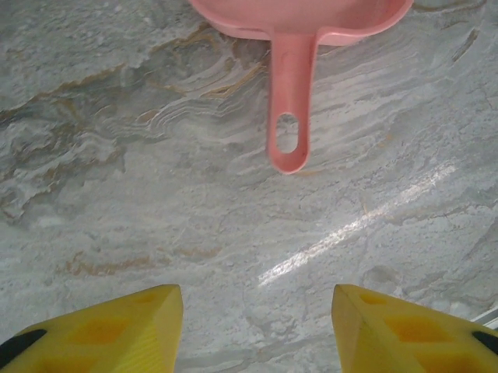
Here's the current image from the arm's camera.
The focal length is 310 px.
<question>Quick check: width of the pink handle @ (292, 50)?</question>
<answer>My estimate is 0.9 inches.</answer>
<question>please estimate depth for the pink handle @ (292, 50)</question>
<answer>Somewhere near 7.0 inches.</answer>
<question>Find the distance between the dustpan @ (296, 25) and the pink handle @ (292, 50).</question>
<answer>About 1.3 inches, straight-line.</answer>
